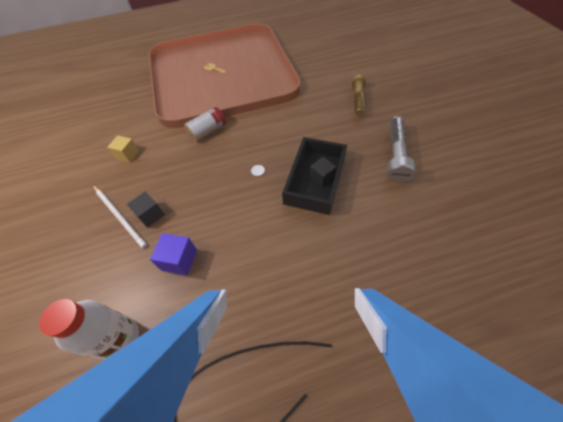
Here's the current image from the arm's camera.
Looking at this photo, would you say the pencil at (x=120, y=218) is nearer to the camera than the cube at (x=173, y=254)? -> nope
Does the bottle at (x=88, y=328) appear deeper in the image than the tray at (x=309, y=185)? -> nope
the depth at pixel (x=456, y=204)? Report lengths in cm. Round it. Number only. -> 41
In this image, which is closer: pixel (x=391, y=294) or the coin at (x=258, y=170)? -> pixel (x=391, y=294)
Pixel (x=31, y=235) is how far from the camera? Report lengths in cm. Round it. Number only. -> 42
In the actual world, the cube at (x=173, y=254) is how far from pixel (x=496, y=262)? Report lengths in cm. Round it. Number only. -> 39
